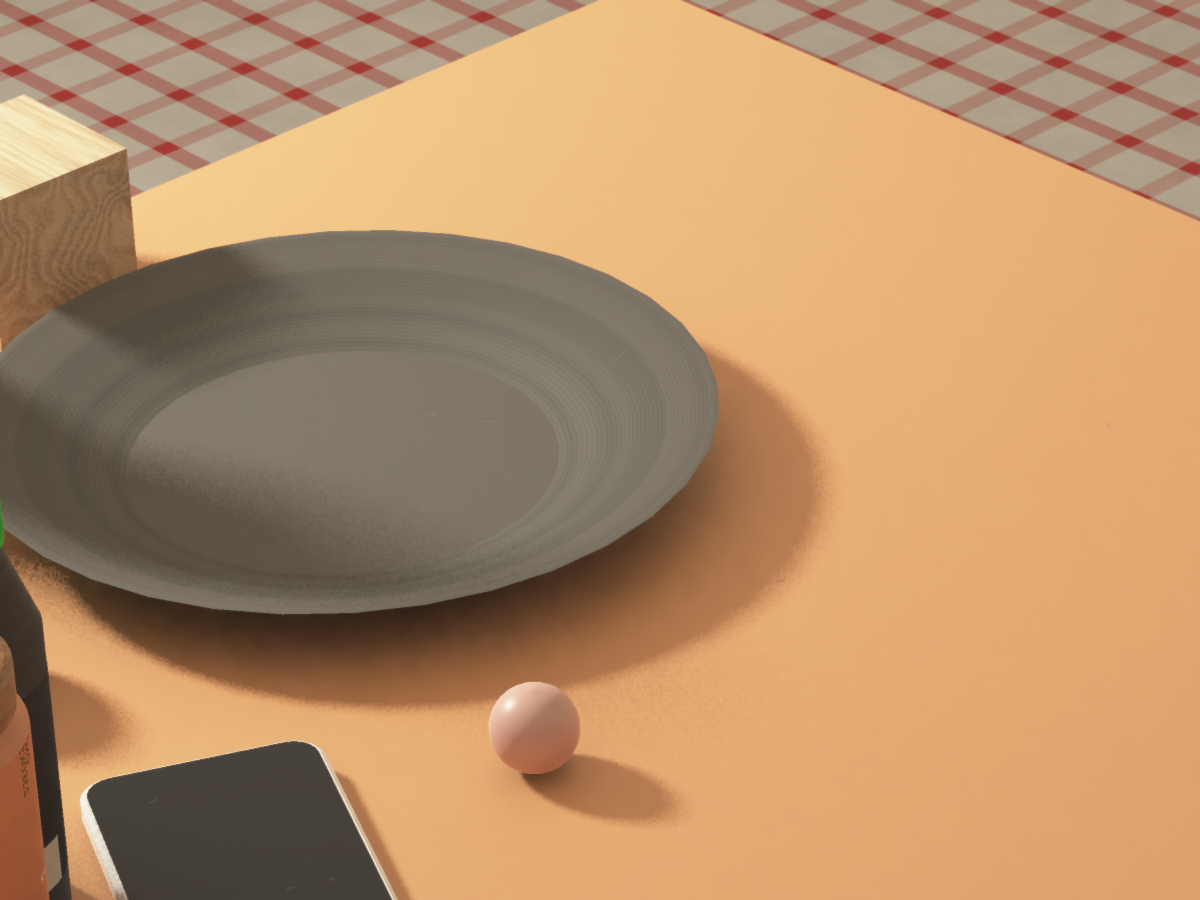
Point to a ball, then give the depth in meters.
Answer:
[534,728], 1.258 meters

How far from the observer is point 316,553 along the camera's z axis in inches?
53.97

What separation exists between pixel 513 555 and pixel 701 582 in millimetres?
58

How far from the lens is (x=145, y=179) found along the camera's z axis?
3.02m

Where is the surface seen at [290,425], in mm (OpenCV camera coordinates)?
(-99, -8, 1438)

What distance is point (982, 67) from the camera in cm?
313.5

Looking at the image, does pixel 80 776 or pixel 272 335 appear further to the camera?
pixel 272 335

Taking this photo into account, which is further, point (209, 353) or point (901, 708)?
point (209, 353)

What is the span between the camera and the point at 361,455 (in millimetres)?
1420

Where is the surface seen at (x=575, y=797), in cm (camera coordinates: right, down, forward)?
(-0.7, 9.8, 126.4)

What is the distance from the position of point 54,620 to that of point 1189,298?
40.5 cm

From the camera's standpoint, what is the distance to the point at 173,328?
1.48 m

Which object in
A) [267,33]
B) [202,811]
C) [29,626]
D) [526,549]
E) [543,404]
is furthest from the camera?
[267,33]

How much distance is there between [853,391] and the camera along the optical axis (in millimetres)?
1455

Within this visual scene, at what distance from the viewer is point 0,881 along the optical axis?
111.1 centimetres

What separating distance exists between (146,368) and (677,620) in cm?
22.3

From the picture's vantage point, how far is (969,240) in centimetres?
154.2

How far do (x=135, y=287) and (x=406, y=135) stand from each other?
0.17m
